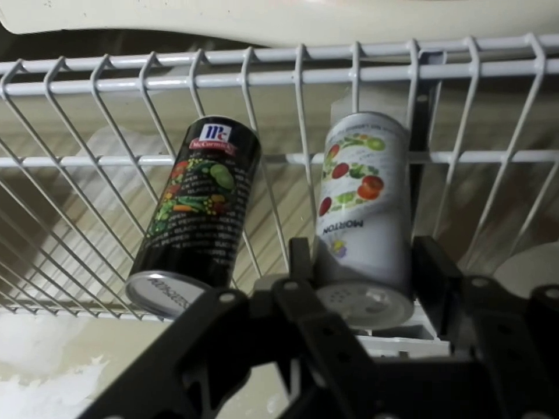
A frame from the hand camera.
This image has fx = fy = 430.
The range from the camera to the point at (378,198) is 16.6 centimetres.
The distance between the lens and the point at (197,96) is 20.4 centimetres.
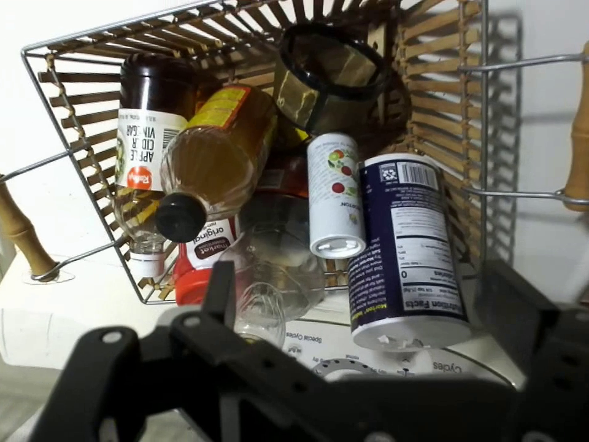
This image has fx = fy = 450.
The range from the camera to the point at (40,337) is 53.8 centimetres.
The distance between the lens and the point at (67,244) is 54.3 centimetres.
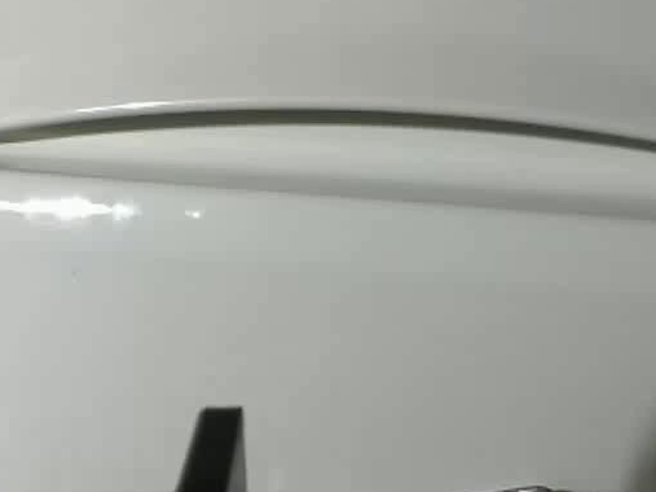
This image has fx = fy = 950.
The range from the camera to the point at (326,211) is 33.8 centimetres.
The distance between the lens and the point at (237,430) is 14.6 centimetres.
